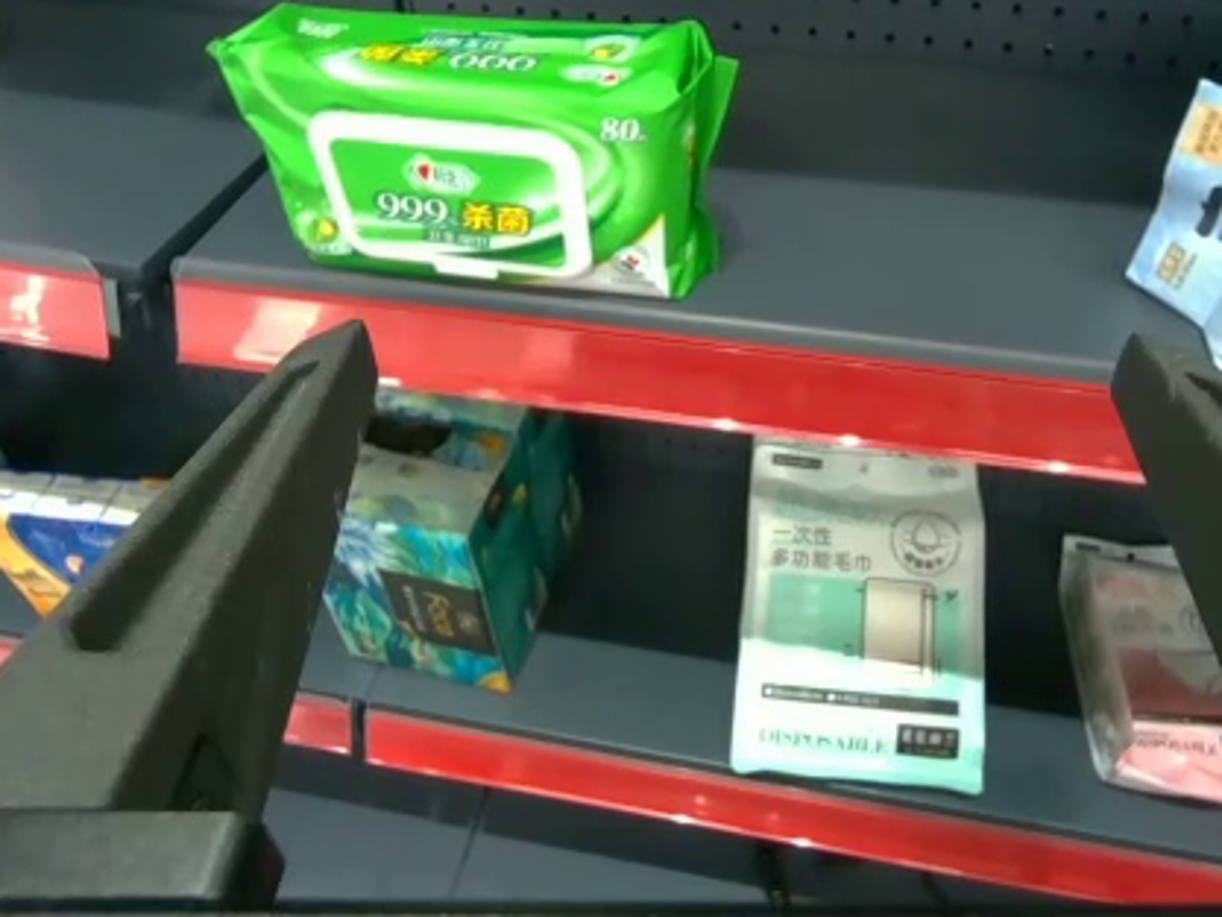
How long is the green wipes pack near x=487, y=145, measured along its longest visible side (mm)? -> 189 millimeters
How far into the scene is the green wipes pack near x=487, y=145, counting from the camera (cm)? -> 37.6 centimeters
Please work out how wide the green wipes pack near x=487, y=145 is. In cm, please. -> 10.9 centimeters
